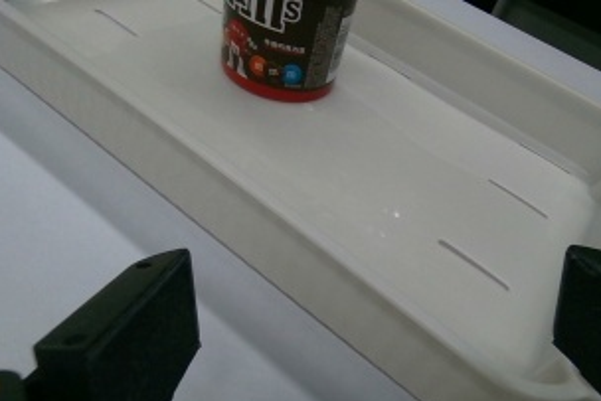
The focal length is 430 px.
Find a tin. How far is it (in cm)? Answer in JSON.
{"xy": [287, 46], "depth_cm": 20.6}
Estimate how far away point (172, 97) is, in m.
0.211
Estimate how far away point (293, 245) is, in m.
0.134
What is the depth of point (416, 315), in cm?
11.8
